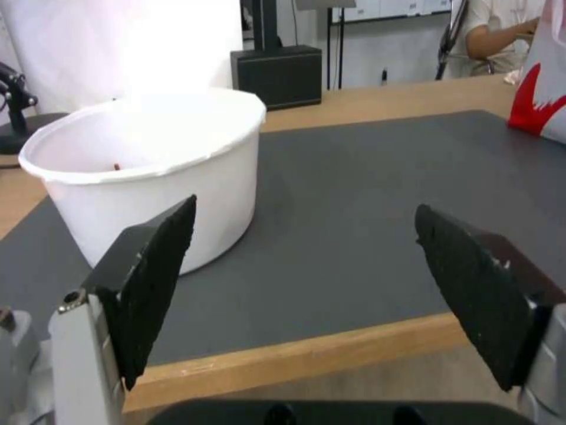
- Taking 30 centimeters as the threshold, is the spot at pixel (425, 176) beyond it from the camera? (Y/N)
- Y.
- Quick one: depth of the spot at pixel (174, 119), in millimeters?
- Around 397 millimeters.
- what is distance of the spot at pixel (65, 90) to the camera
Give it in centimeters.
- Around 72.4 centimeters.
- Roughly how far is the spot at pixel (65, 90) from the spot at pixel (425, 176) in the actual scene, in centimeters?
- Just about 83.6 centimeters.
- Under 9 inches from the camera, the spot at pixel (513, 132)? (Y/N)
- N.
